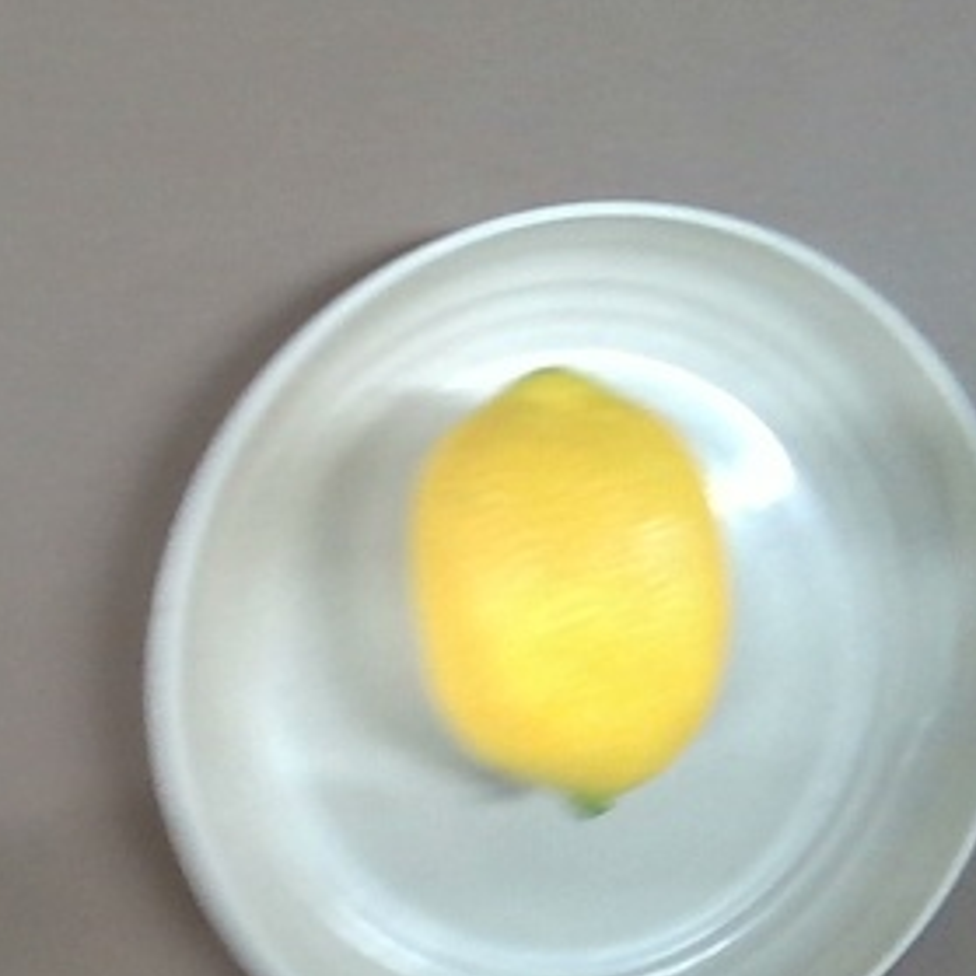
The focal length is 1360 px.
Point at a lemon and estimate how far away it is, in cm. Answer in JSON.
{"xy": [571, 589], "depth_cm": 24.5}
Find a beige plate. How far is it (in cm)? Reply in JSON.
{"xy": [869, 925], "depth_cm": 31.5}
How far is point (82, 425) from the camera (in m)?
0.287
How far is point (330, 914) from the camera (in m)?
0.298
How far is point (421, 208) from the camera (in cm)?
29.5
